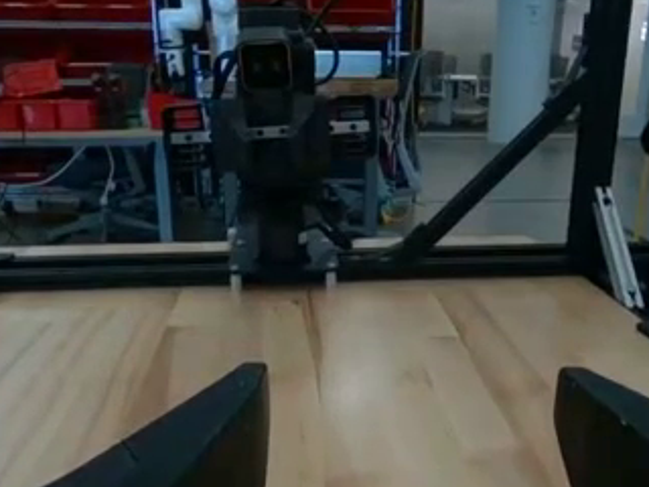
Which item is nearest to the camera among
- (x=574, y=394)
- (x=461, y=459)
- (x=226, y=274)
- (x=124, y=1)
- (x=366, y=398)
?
(x=574, y=394)

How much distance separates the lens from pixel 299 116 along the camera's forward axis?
1.827 feet

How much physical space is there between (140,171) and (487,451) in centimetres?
365.8

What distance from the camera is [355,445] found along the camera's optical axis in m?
0.436

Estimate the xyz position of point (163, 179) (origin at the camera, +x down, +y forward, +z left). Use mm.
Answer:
(-323, 3472, 823)

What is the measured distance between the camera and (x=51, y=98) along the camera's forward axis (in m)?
3.543

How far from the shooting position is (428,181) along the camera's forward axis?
14.871ft

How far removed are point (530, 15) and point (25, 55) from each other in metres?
3.470

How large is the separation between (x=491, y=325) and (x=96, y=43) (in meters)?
3.724

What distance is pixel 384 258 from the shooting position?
777mm

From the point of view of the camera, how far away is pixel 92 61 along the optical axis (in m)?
3.851

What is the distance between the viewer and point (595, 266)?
2.545ft

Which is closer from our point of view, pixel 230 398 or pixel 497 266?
pixel 230 398

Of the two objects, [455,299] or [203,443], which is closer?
[203,443]

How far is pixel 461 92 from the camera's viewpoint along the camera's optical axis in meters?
5.084

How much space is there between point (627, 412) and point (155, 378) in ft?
1.612

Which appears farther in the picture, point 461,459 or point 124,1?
point 124,1

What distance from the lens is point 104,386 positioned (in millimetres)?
523

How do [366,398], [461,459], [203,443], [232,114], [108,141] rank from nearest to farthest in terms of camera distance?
[203,443]
[461,459]
[366,398]
[232,114]
[108,141]

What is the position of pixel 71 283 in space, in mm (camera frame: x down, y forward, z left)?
(46, 752, 281)

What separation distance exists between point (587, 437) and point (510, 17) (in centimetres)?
535.6

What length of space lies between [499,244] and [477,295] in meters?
0.159

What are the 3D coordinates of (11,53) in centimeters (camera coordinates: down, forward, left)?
(-105.2, 384.9, 174.2)
